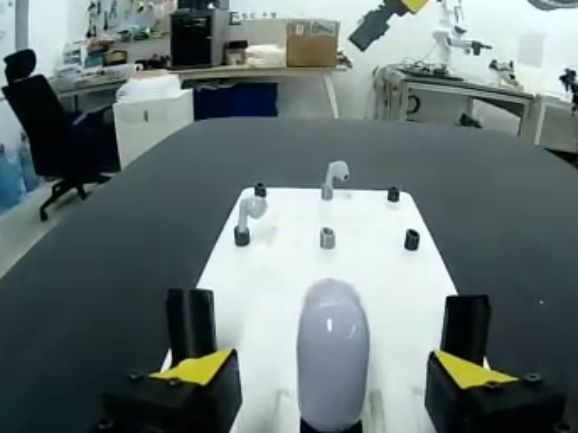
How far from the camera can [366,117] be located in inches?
116.77

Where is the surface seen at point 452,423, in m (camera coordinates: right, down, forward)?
(0.040, 0.054, 0.073)

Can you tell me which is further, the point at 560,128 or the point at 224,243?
the point at 560,128

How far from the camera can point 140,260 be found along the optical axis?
0.821ft

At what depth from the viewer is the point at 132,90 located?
1974 mm

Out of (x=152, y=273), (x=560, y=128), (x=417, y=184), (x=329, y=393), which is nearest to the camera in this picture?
(x=329, y=393)

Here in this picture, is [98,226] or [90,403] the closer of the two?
[90,403]

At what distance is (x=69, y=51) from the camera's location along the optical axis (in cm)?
280.0

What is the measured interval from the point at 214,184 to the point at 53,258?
0.185 metres

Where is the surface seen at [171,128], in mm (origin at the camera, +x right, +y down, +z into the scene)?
(-730, -529, 2052)

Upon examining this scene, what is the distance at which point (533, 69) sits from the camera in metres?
2.167

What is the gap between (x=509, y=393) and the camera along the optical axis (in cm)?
6.5

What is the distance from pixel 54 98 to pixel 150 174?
170.0cm

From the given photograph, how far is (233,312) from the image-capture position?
19.0 cm

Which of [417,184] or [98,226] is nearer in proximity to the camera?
[98,226]

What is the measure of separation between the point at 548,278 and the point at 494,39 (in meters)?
3.193

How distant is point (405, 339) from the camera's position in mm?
168

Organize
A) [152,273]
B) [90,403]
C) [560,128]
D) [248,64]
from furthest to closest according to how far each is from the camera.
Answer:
[560,128] > [248,64] > [152,273] > [90,403]

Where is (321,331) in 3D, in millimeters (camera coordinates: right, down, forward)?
(9, 33, 99)

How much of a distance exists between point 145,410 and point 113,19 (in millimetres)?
3750

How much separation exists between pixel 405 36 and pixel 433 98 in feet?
1.995

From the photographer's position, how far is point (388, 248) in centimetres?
24.5

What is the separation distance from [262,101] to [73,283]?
268.4 centimetres
